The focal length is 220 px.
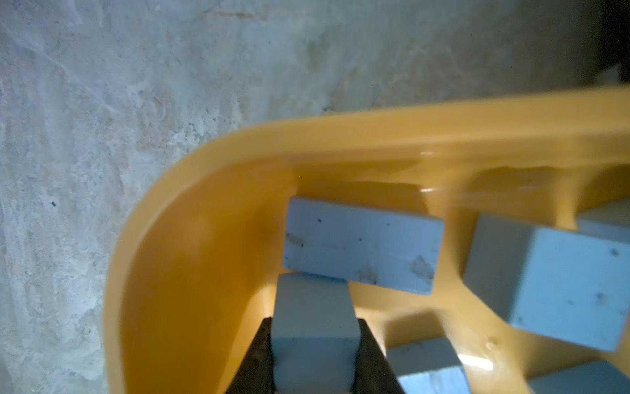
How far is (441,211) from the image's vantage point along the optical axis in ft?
0.309

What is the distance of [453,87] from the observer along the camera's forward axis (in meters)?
0.092

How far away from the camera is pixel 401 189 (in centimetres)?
9.6

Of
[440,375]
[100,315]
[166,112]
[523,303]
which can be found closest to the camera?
[523,303]

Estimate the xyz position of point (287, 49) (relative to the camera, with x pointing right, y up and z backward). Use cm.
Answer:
(-1.1, 6.5, -10.1)

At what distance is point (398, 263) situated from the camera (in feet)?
0.283

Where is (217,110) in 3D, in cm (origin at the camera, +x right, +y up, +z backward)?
(-4.7, 4.2, -11.1)

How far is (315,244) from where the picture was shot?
9.2cm

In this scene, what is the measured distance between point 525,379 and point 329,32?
0.550ft

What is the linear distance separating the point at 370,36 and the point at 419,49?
0.82 inches

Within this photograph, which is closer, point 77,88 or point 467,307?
point 467,307

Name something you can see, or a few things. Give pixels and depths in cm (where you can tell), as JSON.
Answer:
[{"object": "long blue brick", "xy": [361, 246], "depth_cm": 8.8}, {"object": "yellow tray", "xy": [203, 163]}, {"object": "blue block", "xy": [311, 307]}]

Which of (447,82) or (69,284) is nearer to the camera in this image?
(447,82)

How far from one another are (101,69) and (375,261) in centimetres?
16.9

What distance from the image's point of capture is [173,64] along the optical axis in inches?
4.42

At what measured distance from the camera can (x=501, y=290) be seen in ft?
0.242

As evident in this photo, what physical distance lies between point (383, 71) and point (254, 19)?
0.064m

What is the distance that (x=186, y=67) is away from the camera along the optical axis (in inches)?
4.38
